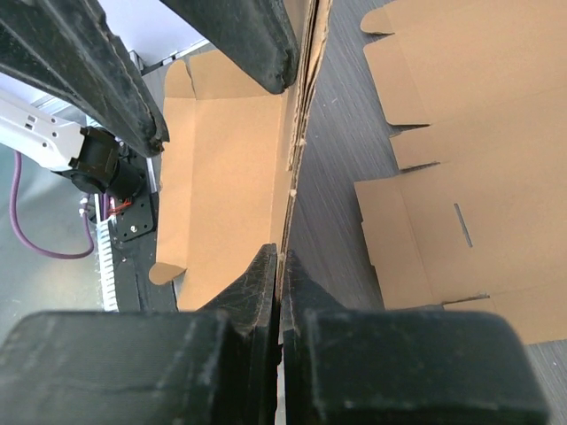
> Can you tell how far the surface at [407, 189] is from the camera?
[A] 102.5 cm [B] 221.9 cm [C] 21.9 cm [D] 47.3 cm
[D] 47.3 cm
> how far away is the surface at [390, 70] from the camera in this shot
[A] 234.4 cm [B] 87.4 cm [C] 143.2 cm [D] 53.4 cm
[D] 53.4 cm
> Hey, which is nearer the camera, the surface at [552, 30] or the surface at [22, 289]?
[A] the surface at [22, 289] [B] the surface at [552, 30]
[B] the surface at [552, 30]
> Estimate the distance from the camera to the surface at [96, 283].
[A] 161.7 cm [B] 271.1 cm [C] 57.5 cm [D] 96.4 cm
[C] 57.5 cm
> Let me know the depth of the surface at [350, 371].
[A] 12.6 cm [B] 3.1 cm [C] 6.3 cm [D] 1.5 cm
[B] 3.1 cm
